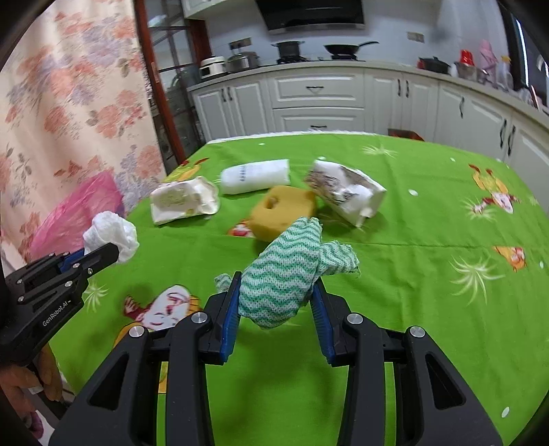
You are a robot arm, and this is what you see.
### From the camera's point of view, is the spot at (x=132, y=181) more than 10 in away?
yes

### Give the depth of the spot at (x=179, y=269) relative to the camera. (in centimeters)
20.7 cm

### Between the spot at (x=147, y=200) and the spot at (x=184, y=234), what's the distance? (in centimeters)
16.4 cm

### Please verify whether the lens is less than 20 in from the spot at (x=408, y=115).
no

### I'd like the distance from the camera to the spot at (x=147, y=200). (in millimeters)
338 mm

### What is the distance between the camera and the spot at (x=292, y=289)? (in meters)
0.102 m

